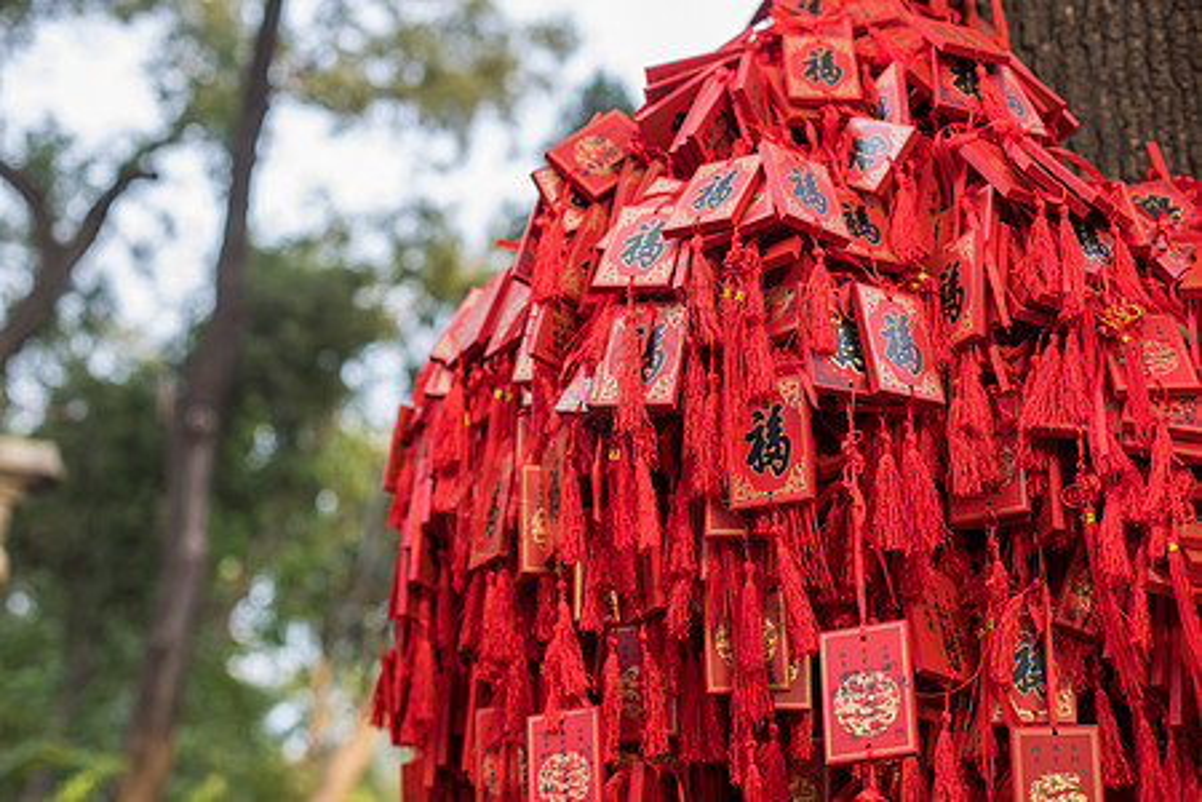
What is the distance between the red silk tassel at <749, 656> and the red tassel at <743, 340>, measured point to point, in centimeters?
18.7 cm.
In the real world which is larger: the red prayer plaque at <866, 693> or the red tassel at <743, 340>?
The red tassel.
distance from camera to the red silk tassel at <749, 656>, in centimeters?
112.2 cm.
need width of the red prayer plaque at <866, 693>
[centimeters]
5.0 cm.
how big is the red silk tassel at <749, 656> lengthwise
[centimeters]
9.4 cm.
I need the width of the red silk tassel at <749, 656>. [centimeters]
1.5 cm.
